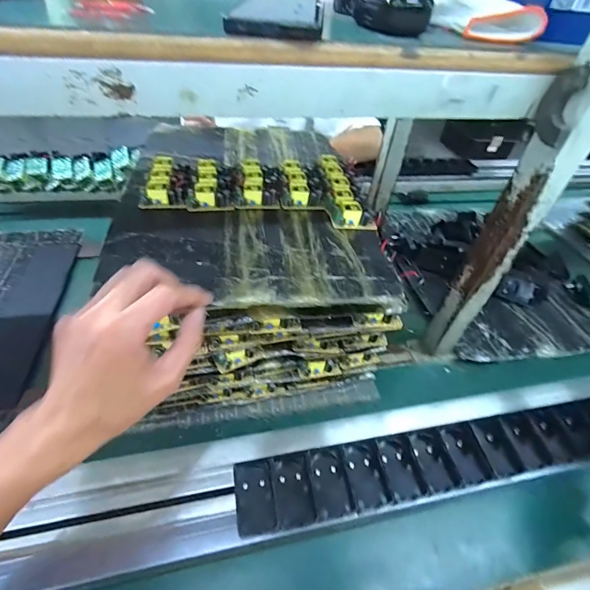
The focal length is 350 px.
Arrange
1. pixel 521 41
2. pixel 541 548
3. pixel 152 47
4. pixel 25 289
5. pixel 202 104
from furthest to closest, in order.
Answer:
pixel 25 289
pixel 541 548
pixel 521 41
pixel 202 104
pixel 152 47

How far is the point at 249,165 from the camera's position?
21.37 inches

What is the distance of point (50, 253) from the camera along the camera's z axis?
70.1 centimetres

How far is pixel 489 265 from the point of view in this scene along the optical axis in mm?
463

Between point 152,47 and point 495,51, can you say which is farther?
point 495,51

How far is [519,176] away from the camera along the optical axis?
1.308ft

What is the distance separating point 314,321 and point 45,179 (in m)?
0.70

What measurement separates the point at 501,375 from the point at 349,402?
0.884ft

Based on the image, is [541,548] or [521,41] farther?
[541,548]

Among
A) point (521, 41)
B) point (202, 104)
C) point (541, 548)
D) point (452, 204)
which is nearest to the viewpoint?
point (202, 104)

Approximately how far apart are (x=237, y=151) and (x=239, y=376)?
1.274 feet

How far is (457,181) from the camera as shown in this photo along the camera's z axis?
0.97 meters

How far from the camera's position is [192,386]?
48.4 centimetres

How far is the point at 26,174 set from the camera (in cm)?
74.9

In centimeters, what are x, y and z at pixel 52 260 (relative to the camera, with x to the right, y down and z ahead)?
(-48.0, -6.8, 69.1)

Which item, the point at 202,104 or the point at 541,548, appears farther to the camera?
the point at 541,548

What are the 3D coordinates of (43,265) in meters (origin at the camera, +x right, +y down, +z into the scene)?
(-0.493, -0.058, 0.683)

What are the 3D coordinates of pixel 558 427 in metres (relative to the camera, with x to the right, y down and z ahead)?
(0.355, 0.179, 0.470)

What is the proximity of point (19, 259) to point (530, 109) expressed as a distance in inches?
33.75

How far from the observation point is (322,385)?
0.53 m

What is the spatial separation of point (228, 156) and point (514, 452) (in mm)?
607

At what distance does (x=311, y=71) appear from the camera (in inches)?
11.43

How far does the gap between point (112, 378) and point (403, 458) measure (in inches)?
13.78
